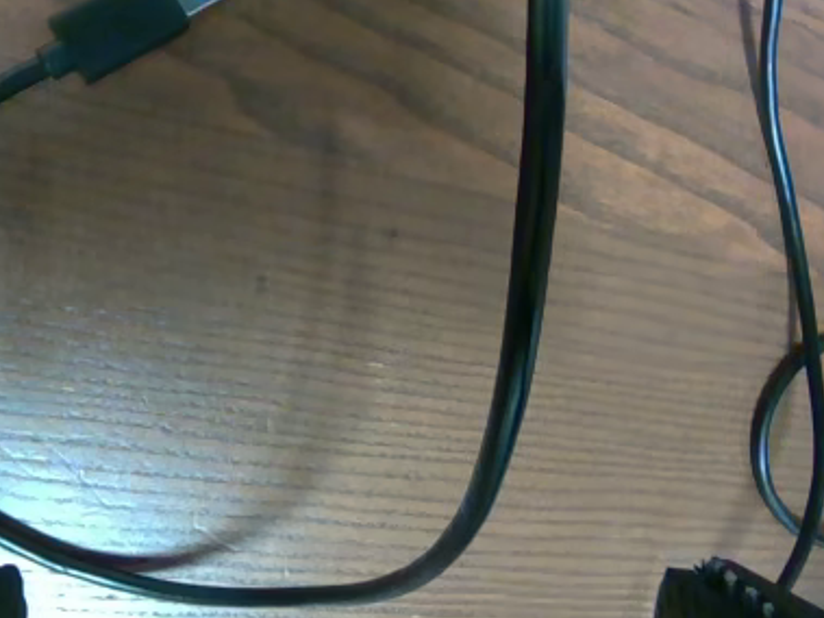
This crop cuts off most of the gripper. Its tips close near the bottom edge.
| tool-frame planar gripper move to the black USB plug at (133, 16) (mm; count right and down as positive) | -47, -70 |
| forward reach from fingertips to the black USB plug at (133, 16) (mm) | 104 |
